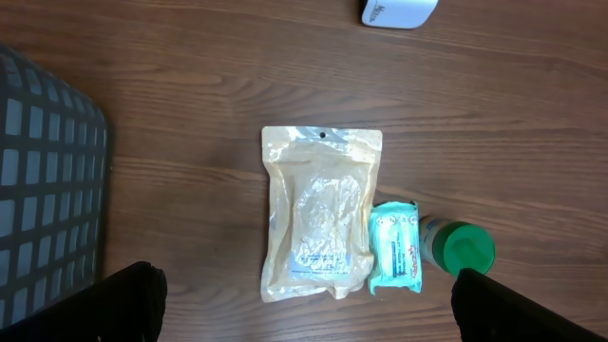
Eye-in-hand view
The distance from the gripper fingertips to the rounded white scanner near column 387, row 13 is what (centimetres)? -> 40.7 cm
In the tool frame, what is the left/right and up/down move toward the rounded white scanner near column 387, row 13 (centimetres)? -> 10.8 cm to the right; 8.1 cm up
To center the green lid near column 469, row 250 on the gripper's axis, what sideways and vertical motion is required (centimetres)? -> 19.4 cm to the right; 17.0 cm down
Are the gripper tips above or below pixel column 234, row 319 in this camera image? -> above
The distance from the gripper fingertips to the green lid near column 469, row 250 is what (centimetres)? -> 33.5 cm
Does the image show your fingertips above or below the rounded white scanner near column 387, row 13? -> below
